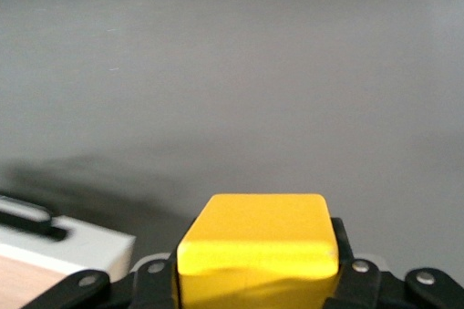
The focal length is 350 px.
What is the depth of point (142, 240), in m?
0.572
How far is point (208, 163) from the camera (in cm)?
53.8
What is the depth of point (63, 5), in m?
0.496
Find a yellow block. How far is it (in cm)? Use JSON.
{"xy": [257, 255], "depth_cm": 10.5}
